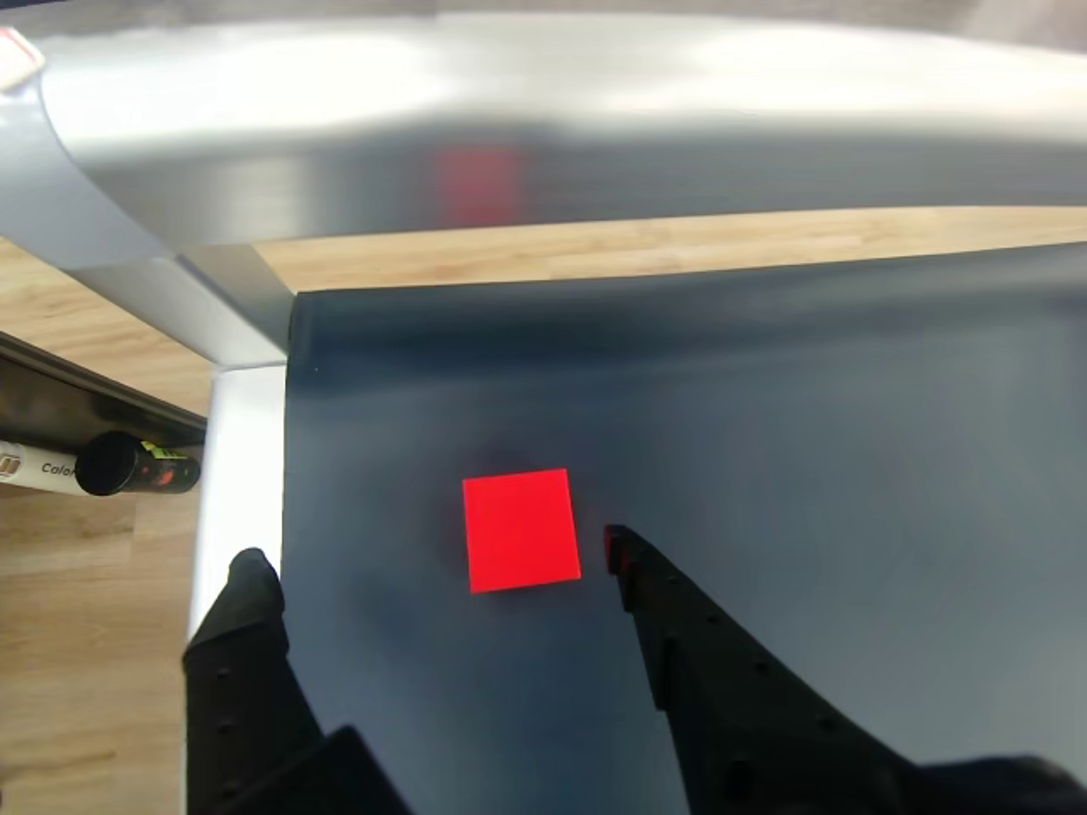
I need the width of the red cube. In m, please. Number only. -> 0.030
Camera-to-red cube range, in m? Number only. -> 0.115
